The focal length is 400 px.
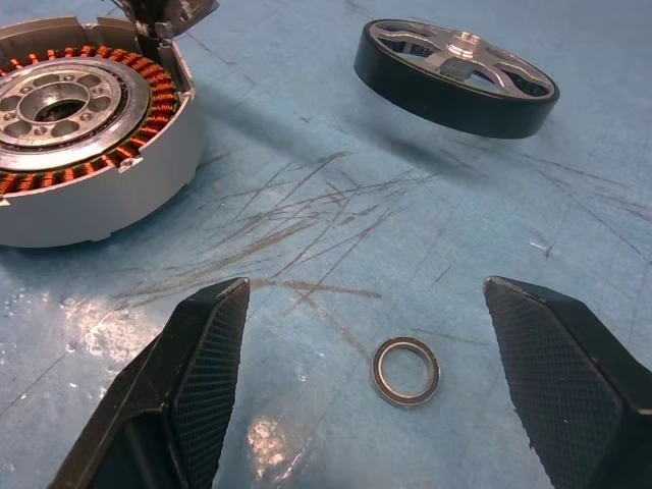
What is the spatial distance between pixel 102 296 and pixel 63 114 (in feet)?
0.22

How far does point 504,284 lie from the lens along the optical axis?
0.306 ft

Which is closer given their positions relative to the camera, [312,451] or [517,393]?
[517,393]

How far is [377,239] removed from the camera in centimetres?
14.6

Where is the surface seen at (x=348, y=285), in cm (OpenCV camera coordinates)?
(0.9, 1.4, 13.5)

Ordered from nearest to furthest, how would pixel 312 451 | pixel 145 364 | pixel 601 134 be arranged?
pixel 145 364 < pixel 312 451 < pixel 601 134

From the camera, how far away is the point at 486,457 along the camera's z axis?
109mm

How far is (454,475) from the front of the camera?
4.20 inches

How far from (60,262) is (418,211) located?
0.13m

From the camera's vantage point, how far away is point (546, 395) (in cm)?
7.4

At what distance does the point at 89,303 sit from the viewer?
126 millimetres

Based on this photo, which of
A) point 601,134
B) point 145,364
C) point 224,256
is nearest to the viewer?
point 145,364

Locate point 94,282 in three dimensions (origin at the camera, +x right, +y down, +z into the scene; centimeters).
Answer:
(-7.5, 1.2, 13.0)

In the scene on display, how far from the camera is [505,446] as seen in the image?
0.11 metres

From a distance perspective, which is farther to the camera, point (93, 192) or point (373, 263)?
point (373, 263)

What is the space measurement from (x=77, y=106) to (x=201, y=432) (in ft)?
0.41

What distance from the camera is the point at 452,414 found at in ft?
0.38

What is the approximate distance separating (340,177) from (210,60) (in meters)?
0.10

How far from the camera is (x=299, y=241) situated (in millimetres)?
143

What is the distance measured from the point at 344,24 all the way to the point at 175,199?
5.73 inches

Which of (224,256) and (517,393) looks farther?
(224,256)

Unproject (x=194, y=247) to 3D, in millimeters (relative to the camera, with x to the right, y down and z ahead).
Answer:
(-45, 1, 139)

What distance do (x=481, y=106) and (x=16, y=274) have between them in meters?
0.17
